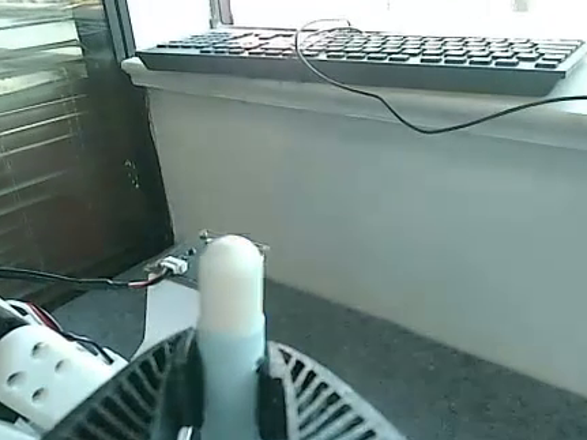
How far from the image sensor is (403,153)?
1.828 ft

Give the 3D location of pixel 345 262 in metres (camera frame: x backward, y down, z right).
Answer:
(-0.666, 0.046, 0.056)

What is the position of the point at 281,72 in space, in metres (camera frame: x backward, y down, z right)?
(-0.566, -0.135, -0.011)

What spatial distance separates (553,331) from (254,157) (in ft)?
1.14

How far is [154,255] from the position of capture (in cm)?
88.1

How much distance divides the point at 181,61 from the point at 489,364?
0.43m

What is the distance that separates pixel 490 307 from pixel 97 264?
1.709ft

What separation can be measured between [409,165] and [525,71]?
14.4 centimetres

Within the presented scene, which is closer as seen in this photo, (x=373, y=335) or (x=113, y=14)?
(x=373, y=335)

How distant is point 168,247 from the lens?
86.4 cm

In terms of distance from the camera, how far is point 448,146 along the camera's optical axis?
1.729 feet

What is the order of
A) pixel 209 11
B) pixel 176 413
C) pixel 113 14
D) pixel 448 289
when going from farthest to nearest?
pixel 209 11 > pixel 113 14 > pixel 448 289 > pixel 176 413

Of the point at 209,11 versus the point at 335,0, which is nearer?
the point at 209,11

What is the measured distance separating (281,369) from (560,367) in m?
0.51

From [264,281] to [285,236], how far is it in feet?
0.24

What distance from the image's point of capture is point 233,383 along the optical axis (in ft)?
0.39

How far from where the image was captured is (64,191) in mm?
769

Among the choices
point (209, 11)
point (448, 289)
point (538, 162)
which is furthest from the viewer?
point (209, 11)

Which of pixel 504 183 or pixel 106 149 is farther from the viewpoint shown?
pixel 106 149

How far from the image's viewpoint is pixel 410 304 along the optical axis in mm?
631

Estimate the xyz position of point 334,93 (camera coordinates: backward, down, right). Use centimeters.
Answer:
(-54.0, -11.0, 3.5)

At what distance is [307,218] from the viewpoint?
2.205ft

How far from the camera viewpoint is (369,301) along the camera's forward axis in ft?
2.19
